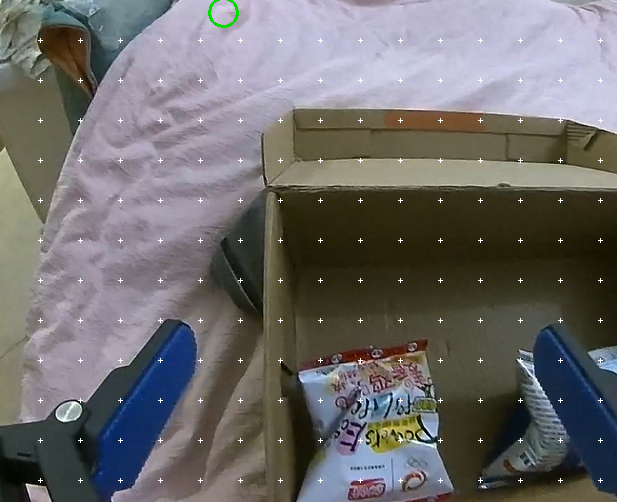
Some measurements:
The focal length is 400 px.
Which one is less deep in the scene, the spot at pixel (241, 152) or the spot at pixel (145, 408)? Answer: spot at pixel (145, 408)
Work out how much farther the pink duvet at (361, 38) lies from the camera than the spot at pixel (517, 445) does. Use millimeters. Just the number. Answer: 469
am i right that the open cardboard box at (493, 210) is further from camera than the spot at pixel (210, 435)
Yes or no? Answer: No
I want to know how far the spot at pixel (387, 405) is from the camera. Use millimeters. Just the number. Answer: 208
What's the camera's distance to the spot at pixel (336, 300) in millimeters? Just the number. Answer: 282
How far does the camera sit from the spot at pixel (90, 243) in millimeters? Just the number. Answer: 320
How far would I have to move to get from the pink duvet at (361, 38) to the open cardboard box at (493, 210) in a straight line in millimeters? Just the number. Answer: 591
